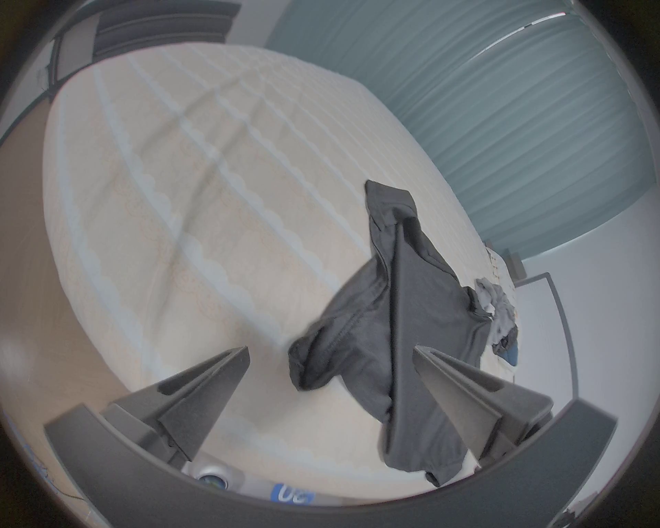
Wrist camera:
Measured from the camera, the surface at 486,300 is 47.4 cm away.
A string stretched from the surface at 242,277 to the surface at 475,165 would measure 170.6 cm.
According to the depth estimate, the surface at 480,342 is 36.2 cm from the camera.
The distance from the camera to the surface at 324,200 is 22.1 cm.
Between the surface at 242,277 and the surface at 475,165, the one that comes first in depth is the surface at 242,277.
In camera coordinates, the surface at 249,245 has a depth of 14.8 cm.
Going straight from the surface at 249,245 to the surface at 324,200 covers 11.6 cm.
